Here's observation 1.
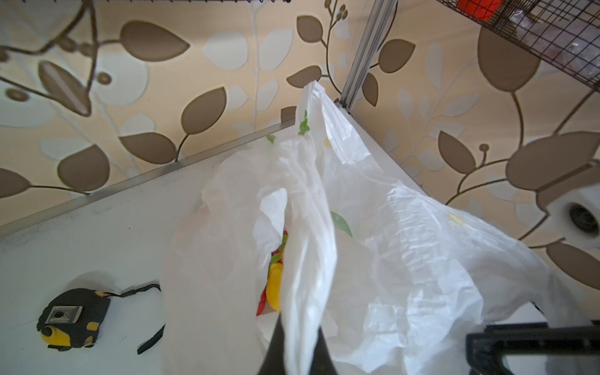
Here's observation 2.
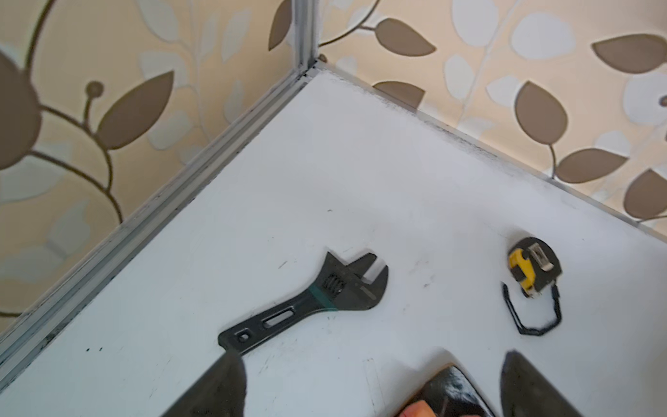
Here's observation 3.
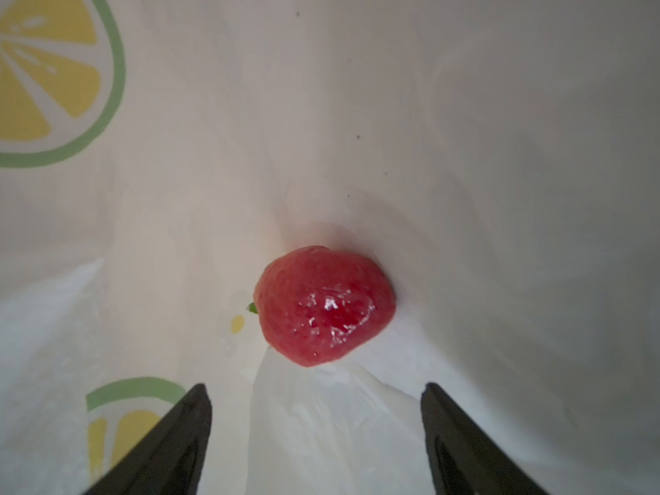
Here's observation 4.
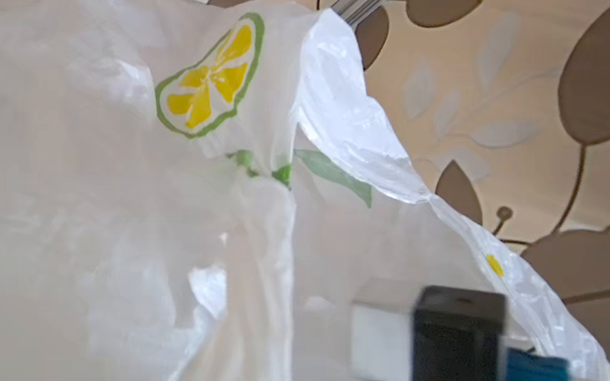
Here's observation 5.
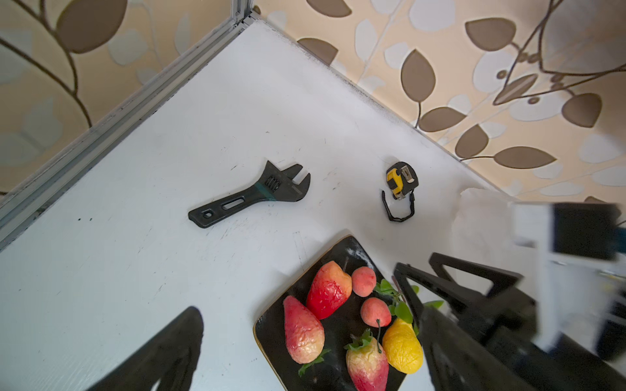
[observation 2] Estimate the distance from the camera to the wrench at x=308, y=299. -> 15.1 in
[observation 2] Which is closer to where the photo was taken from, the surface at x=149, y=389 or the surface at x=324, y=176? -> the surface at x=149, y=389
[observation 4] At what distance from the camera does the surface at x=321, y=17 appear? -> 7.6 in
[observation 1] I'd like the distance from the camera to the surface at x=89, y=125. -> 12.7 in
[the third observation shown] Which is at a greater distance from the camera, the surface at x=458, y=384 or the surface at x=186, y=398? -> the surface at x=458, y=384
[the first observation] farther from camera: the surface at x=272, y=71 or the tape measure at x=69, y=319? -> the surface at x=272, y=71
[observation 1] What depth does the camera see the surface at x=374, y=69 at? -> 22.8 in
